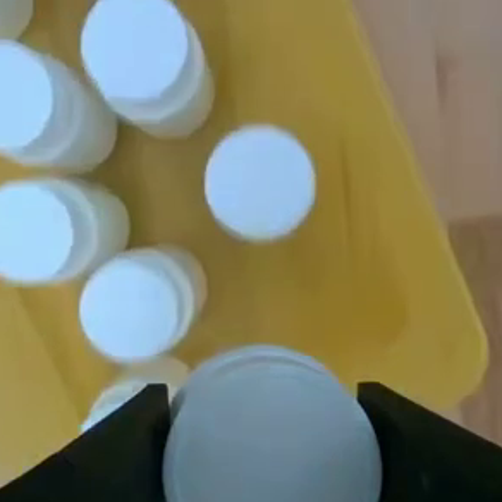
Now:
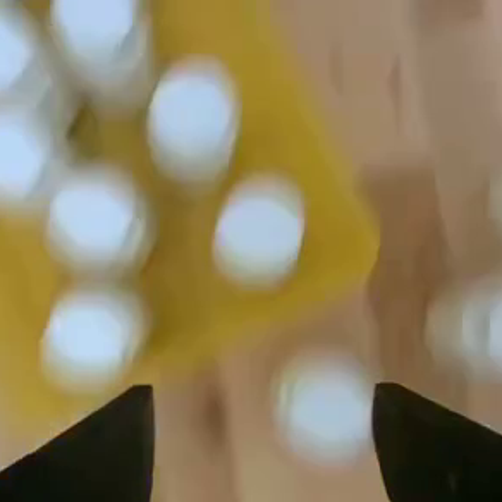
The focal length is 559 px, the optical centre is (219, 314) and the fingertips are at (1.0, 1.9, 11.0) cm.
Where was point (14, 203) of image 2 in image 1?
[45, 276]
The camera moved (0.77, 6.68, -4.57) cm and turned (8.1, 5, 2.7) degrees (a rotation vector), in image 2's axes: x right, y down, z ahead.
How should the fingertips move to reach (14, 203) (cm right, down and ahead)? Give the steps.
Same point in image 1: (45, 276)
Lens distortion: small
Corrected for the turn = (45, 276) rotated by (-8.1, -5, -2.7) degrees = (-10, 365)
Disparity in y = 365 - 203 = 162 px
Pixels from centre = 365 - 314 = 51 px
Depth = (focal length * move down - pixels from centre * move ahead) / disparity = (559 * 6.68 - 51 * (-4.57)) / 162 = (3734.12 - (-233.07)) / 162 = 3967.19 / 162 = 24.5 cm
Right of the camera = (x - centre x) * depth / focal length = (14 - 219) * 24.5 / 559 = -9.0 cm
Down from the camera = (y - centre y) * depth / focal length = (203 - 314) * 24.5 / 559 = -4.9 cm
From the fingertips = (right, down, depth) - fingertips = (-9.0, -4.9, 24.5) - (1.0, 1.9, 11.0) = (-10.0, -6.8, 13.5) cm
Between the fingers? no
